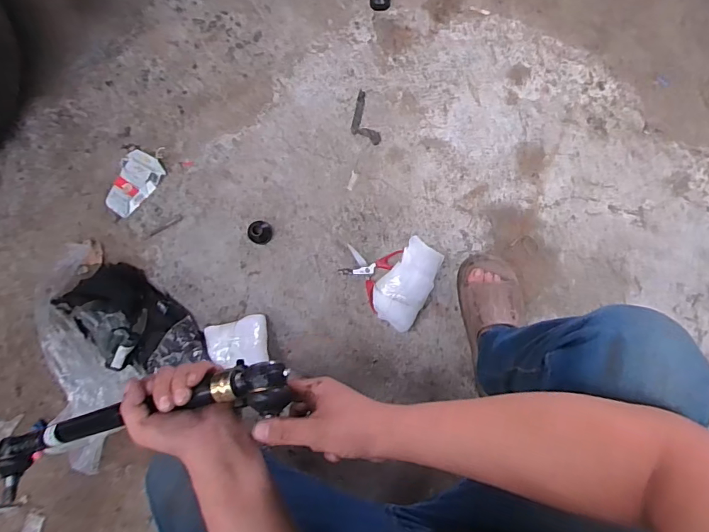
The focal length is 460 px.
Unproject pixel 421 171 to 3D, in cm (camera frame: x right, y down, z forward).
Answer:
(13.2, -18.6, 88.7)

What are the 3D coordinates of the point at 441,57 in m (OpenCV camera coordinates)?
(0.179, -0.425, 0.915)

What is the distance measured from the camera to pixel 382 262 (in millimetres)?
864

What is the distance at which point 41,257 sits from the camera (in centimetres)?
84.8

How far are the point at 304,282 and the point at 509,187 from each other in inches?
17.15

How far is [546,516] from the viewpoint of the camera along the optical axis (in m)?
0.439

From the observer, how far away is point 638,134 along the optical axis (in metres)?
0.871

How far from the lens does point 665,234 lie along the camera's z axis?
0.852 metres

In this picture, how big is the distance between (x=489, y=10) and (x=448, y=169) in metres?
0.363

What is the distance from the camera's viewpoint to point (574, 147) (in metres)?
0.879

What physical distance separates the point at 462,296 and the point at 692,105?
0.614 m

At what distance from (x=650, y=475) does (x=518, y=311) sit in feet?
1.647

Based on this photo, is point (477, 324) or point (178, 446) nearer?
point (178, 446)

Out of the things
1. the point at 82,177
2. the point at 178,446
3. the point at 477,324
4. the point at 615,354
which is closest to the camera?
the point at 615,354

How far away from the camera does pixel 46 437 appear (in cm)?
54.2

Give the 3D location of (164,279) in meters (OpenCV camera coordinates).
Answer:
(-0.348, 0.023, 0.858)

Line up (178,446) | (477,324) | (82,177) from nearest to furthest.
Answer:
1. (178,446)
2. (477,324)
3. (82,177)

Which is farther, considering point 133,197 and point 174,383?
point 133,197

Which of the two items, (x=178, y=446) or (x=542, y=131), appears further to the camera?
(x=542, y=131)

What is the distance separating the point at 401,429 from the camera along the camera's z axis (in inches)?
16.53

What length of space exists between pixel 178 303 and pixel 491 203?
2.018 feet

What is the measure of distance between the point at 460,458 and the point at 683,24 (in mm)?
1025

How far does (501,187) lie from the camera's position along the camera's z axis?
34.44 inches
